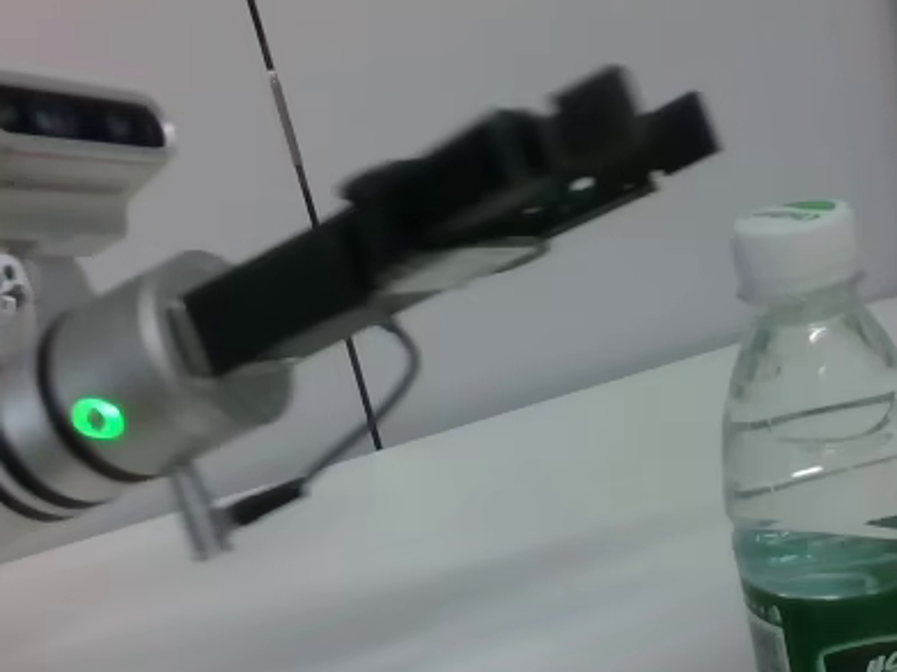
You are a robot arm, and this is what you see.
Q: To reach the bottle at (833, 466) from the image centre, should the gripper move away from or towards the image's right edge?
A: Towards.
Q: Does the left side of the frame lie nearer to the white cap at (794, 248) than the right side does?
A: No.
